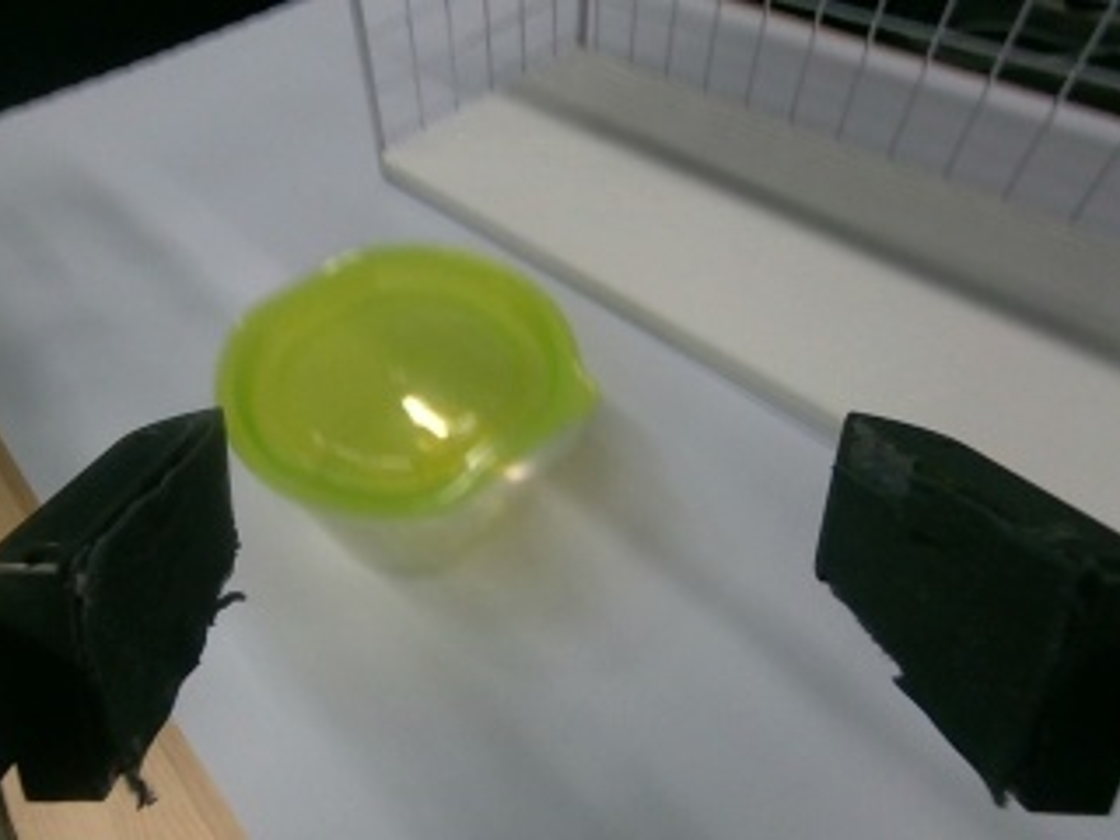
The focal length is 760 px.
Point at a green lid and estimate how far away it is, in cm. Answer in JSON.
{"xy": [404, 376], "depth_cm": 23.5}
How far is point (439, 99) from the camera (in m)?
0.437
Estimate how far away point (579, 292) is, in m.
0.324
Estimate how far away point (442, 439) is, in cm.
21.9
